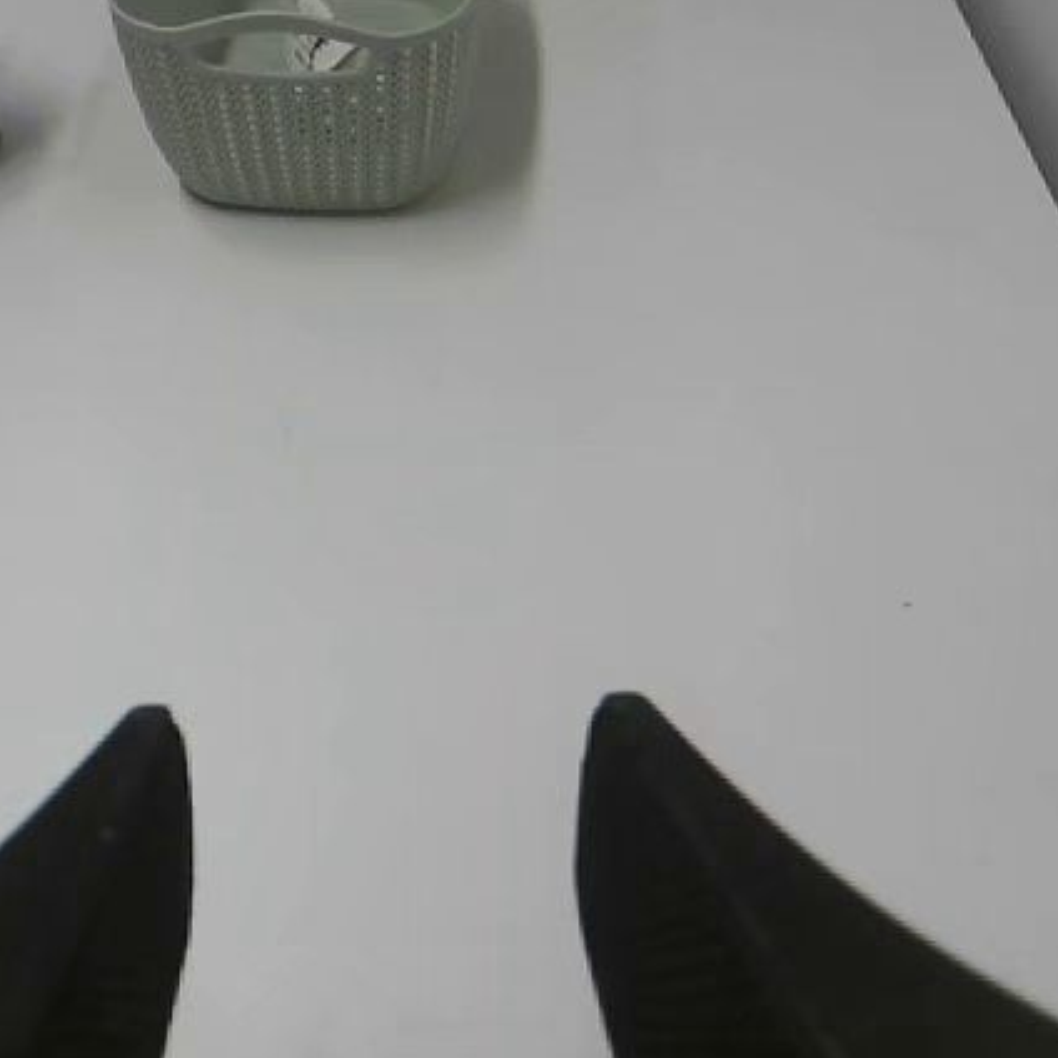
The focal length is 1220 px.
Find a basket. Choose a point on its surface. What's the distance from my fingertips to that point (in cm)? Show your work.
Where the fingertips would meet: pixel (390, 797), depth ~ 12.1 cm
Basket: pixel (255, 131), depth ~ 48.9 cm
Forward = object depth - fingertip depth = 48.9 - 12.1 = 36.8 cm
Right of the fingertips ~ -5.7 cm
Down from the fingertips ~ -18.9 cm
Total distance = sqrt(forward**2 + right**2 + down**2) = sqrt(36.8**2 + (-5.7)**2 + (-18.9)**2) = 41.8 cm
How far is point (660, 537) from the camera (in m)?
0.42
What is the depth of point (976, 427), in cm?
44.3
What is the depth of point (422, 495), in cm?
43.1
